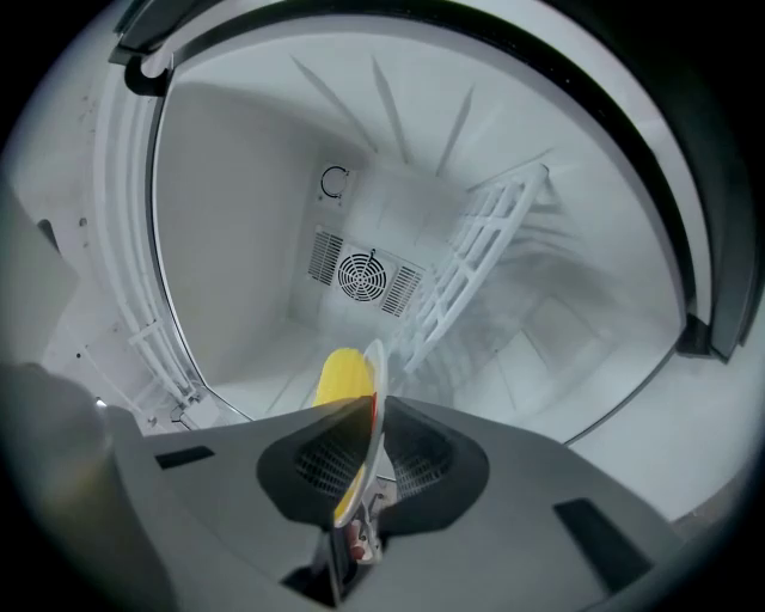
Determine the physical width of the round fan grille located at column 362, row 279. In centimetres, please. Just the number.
8.4
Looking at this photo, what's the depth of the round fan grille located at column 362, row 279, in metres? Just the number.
0.290
